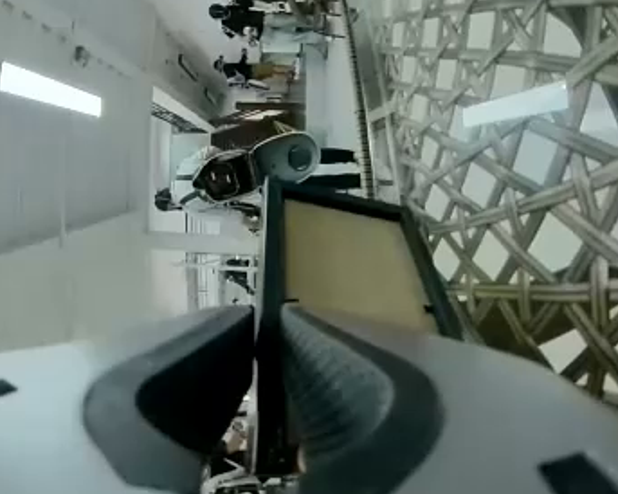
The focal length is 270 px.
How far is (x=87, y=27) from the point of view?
1.544 m

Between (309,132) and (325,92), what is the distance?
589 mm

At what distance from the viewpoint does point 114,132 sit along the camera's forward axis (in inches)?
100.79

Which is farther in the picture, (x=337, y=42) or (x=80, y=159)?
(x=337, y=42)

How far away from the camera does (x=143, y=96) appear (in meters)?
2.800

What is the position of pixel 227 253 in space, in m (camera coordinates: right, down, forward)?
(-1.059, 0.109, 3.527)

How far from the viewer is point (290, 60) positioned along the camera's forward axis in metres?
3.773

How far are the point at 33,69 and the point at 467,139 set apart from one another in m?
2.824

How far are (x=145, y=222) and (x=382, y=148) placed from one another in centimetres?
381.6

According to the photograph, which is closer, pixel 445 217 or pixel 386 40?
pixel 445 217

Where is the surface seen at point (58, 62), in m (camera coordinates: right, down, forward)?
(-2.247, -1.512, 1.398)

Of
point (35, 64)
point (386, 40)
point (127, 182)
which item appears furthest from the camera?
point (127, 182)

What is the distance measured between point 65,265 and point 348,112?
318.0 centimetres

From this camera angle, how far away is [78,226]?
7.159 feet

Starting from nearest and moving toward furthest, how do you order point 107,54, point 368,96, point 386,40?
point 386,40, point 368,96, point 107,54

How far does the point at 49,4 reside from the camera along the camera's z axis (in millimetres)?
913

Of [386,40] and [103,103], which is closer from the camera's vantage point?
[386,40]

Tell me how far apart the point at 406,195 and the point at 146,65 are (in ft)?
13.673

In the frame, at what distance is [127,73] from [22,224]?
2237 millimetres

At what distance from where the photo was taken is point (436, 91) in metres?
0.162

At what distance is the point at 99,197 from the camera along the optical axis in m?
2.548

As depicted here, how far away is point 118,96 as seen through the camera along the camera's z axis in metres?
2.446

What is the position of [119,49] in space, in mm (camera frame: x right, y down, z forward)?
(-2287, -2276, 2168)
